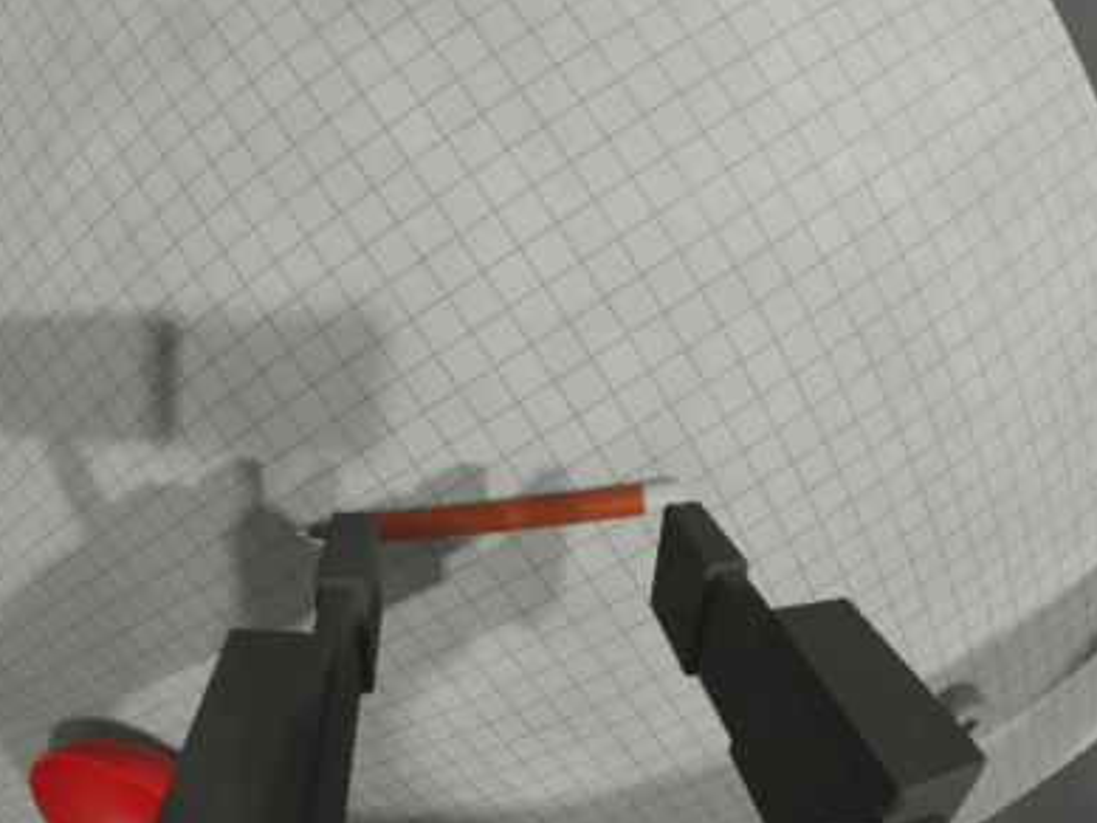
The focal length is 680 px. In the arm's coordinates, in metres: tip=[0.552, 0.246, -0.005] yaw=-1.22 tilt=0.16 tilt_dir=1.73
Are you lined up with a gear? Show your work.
Gear: at (968, 708)
Where the gripper would land: (529, 439)
Error right in the image ≈ 0.199 m
Error up in the image ≈ -0.116 m
Image right, in the arm's axes = (cos(yaw), sin(yaw)) = (cos(-1.22), sin(-1.22)) = (0.344, -0.939)
Image up, in the arm's axes = (-sin(yaw), cos(yaw)) = (0.939, 0.344)
Move = error right × image right + error up × image up = 0.199 × (0.344, -0.939) + (-0.116) × (0.939, 0.344) = (-0.040, -0.227) m
Target = tip + move = (0.552, 0.246) + (-0.040, -0.227) = (0.512, 0.019) m
Length of the move = √((-0.040)² + (-0.227)²) = 0.230 m
Lined up (within 0.02 m)? 0.230 ≥ 0.02, so no
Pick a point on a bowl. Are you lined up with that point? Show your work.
Bowl: at (105, 810)
Where the gripper would land: (529, 439)
Error right in the image ≈ -0.219 m
Error up in the image ≈ -0.233 m
Image right, in the arm's axes = (cos(yaw), sin(yaw)) = (cos(-1.22), sin(-1.22)) = (0.344, -0.939)
Image up, in the arm's axes = (-sin(yaw), cos(yaw)) = (0.939, 0.344)
Move = error right × image right + error up × image up = -0.219 × (0.344, -0.939) + (-0.233) × (0.939, 0.344) = (-0.294, 0.125) m
Target = tip + move = (0.552, 0.246) + (-0.294, 0.125) = (0.258, 0.371) m
Length of the move = √((-0.294)² + 0.125²) = 0.319 m
Lined up (within 0.02 m)? 0.319 ≥ 0.02, so no
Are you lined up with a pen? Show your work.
Pen: at (523, 514)
Where the gripper would land: (529, 439)
Error right in the image ≈ -0.001 m
Error up in the image ≈ -0.022 m
Image right, in the arm's axes = (cos(yaw), sin(yaw)) = (cos(-1.22), sin(-1.22)) = (0.344, -0.939)
Image up, in the arm's axes = (-sin(yaw), cos(yaw)) = (0.939, 0.344)
Move = error right × image right + error up × image up = -0.001 × (0.344, -0.939) + (-0.022) × (0.939, 0.344) = (-0.021, -0.007) m
Target = tip + move = (0.552, 0.246) + (-0.021, -0.007) = (0.531, 0.239) m
Length of the move = √((-0.021)² + (-0.007)²) = 0.022 m
Lined up (within 0.02 m)? 0.022 ≥ 0.02, so no
